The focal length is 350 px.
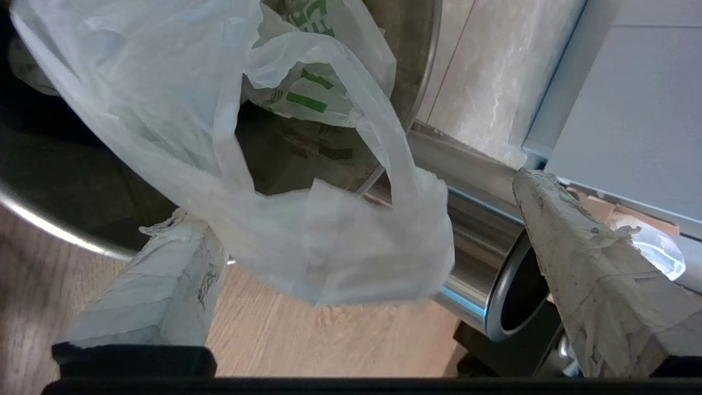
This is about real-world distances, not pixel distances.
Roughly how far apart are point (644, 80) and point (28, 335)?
112.1 cm

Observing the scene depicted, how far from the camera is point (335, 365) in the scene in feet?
2.677

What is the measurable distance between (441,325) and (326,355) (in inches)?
18.86

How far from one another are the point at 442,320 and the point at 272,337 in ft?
2.103

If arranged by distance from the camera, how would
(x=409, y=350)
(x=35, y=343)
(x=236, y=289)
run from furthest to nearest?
(x=409, y=350) > (x=236, y=289) > (x=35, y=343)

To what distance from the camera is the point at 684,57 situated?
714 millimetres

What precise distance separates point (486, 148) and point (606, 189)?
27.1 cm

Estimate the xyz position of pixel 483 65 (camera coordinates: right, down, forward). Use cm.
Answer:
(28.4, -28.9, 76.5)

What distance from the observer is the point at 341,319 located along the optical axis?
768mm

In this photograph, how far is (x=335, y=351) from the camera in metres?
0.797

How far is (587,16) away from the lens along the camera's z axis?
88.7 centimetres

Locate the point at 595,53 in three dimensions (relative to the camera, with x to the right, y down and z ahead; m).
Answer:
(0.597, -0.358, 0.861)

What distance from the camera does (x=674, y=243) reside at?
920mm

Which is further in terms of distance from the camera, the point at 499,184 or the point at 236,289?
the point at 236,289

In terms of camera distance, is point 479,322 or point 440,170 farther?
point 440,170

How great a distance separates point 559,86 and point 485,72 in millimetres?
278

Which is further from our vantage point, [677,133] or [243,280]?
[677,133]

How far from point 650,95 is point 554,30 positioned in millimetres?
305

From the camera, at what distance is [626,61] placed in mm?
788

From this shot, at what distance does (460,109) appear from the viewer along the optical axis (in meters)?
0.764

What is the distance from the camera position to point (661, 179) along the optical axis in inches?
27.66

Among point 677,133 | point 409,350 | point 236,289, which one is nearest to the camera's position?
point 236,289

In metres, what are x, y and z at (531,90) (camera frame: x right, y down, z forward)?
(0.476, -0.289, 0.940)
